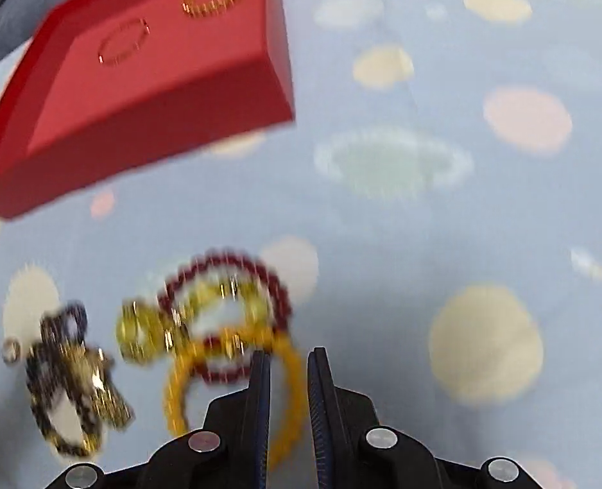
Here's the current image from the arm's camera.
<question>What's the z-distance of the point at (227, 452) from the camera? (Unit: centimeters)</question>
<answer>7.2 cm</answer>
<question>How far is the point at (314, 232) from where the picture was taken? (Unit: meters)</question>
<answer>0.174 m</answer>
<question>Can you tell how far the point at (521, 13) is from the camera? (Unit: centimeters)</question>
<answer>19.8 cm</answer>
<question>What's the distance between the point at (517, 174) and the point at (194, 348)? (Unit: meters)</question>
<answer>0.163 m</answer>
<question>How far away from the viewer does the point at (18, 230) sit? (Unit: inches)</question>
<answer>9.4 in</answer>
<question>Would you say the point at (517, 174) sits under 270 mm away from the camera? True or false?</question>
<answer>true</answer>
